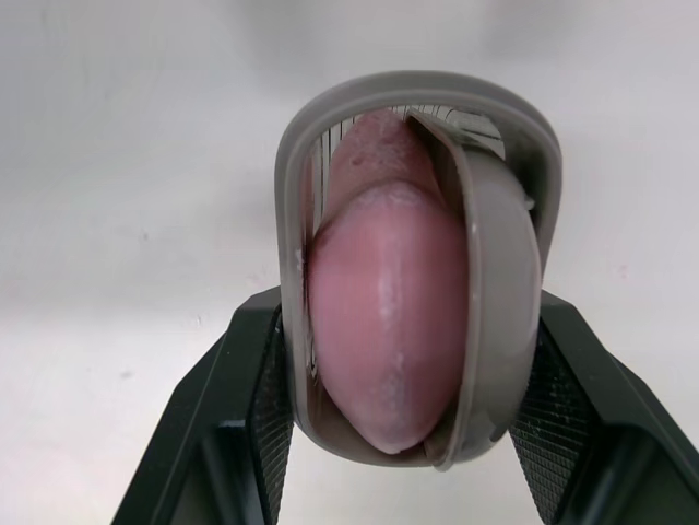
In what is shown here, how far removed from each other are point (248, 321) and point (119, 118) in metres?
0.099

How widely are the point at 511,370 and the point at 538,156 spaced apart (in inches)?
1.46

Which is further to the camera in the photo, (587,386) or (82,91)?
(82,91)

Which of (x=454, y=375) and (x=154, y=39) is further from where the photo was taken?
(x=154, y=39)

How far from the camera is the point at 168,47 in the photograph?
0.128 metres

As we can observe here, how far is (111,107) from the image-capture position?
13.1 centimetres

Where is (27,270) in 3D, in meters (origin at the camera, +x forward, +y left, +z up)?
(0.138, 0.105, -0.002)

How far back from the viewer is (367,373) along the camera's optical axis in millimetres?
61

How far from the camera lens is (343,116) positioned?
0.061 metres

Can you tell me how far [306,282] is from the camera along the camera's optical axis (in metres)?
0.068

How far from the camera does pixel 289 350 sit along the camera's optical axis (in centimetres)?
7.0

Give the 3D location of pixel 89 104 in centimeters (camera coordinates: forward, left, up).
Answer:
(13.0, 8.1, 4.9)

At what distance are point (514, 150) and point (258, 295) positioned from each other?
2.07 inches

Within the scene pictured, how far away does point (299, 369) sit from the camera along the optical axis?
0.231 ft

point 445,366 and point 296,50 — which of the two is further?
point 296,50

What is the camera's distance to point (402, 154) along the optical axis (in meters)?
0.068

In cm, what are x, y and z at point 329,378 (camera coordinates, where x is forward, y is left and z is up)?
(6.7, 0.3, -1.8)

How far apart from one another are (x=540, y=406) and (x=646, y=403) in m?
0.015

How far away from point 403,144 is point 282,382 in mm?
43

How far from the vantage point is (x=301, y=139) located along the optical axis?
2.41 inches

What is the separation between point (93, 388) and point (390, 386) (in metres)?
0.128
